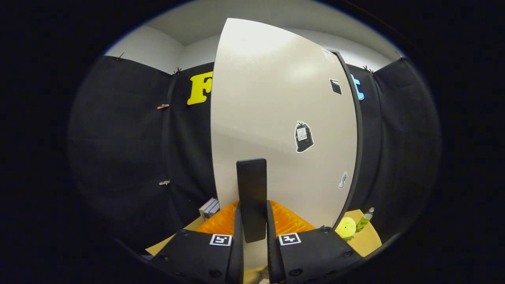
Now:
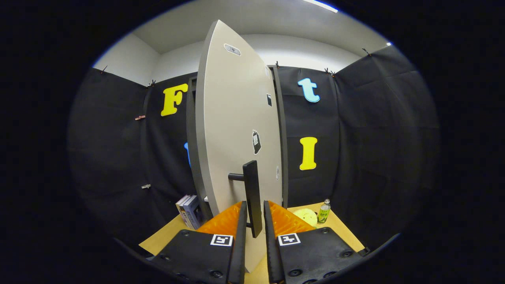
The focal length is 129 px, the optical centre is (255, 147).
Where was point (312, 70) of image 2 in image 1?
[352, 66]
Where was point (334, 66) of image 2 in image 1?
[370, 65]
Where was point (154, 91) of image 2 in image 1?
[180, 79]
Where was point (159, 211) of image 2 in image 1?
[177, 211]
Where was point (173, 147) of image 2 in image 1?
[199, 140]
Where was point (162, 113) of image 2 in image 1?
[189, 102]
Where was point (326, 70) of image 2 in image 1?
[364, 68]
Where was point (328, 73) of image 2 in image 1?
[367, 71]
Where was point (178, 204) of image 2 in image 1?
[202, 210]
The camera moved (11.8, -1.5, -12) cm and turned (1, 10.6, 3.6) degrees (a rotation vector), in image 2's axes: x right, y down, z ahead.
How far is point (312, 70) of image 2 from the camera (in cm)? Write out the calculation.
Match in image 1: (352, 66)
Lens distortion: too large to triangulate
Depth ≈ 83.1 cm
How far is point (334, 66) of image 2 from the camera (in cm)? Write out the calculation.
Match in image 1: (370, 65)
Lens distortion: too large to triangulate
Depth ≈ 83.9 cm
